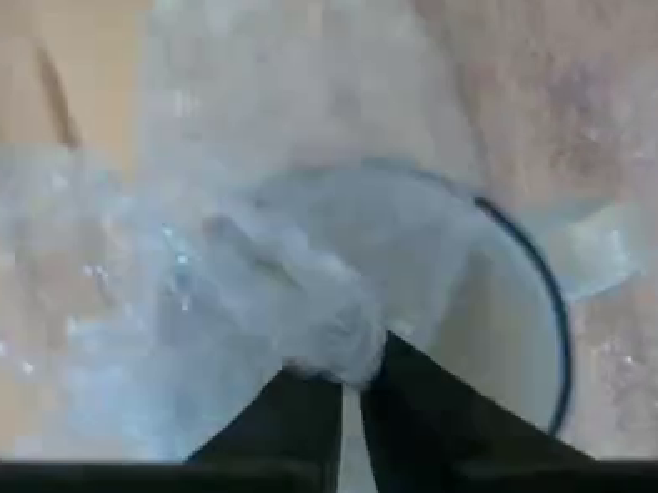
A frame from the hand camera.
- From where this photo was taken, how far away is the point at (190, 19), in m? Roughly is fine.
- It's roughly 0.21 m from the lens.
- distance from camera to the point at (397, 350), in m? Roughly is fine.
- Roughly 0.09 m.
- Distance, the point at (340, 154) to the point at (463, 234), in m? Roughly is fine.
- It comes to 0.06 m.
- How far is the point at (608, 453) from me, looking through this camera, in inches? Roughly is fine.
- The point at (608, 453) sits about 8 in away.
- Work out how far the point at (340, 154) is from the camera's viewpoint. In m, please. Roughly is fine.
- Looks like 0.21 m.
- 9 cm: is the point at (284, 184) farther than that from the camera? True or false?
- true
